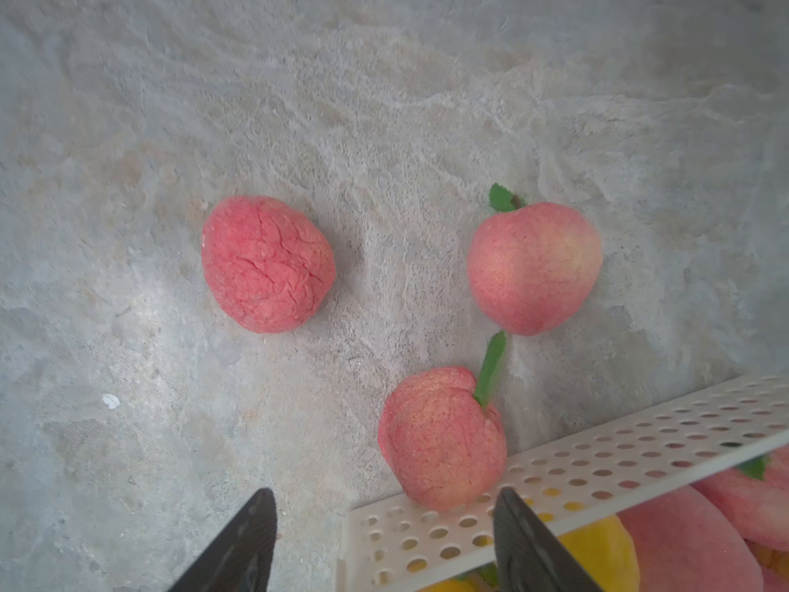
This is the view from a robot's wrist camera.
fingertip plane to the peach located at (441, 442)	50 millimetres
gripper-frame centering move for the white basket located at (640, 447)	135 millimetres to the right; 49 millimetres down
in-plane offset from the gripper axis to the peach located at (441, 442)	26 millimetres to the right; 30 millimetres down
